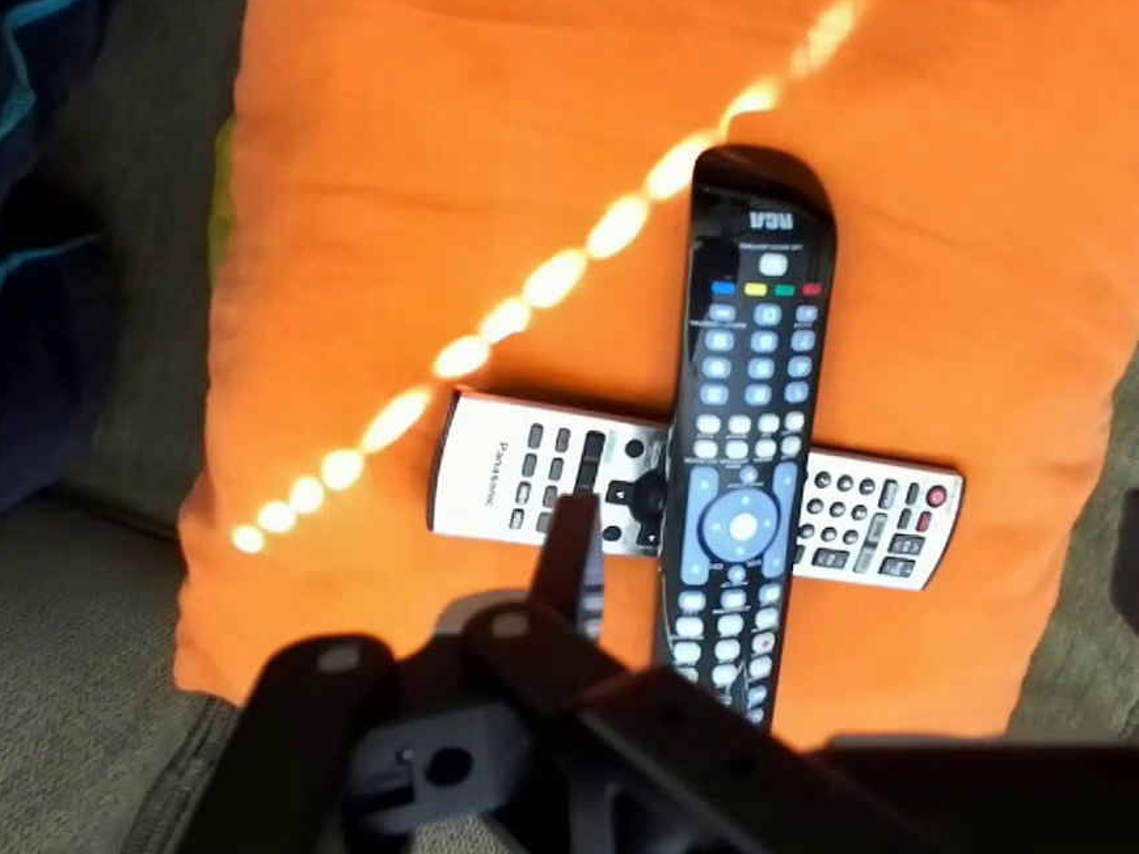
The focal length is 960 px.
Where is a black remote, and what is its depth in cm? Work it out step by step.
Location: (754, 354)
Edge pixels: (670, 429), (810, 443)
Size in the image = √((810 - 670)² + (443 - 429)²) = 141 px
Physical size ≈ 4.2 cm
Distance from the camera = focal length · physical size / size in the image = 960 · 4.2 / 141 = 28.6 cm
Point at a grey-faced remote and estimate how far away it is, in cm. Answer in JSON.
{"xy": [535, 460], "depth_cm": 31.1}
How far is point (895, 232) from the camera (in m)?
0.313
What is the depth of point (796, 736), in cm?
39.6
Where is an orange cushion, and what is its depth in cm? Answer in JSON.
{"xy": [427, 185], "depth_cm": 29.8}
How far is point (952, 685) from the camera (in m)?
0.395
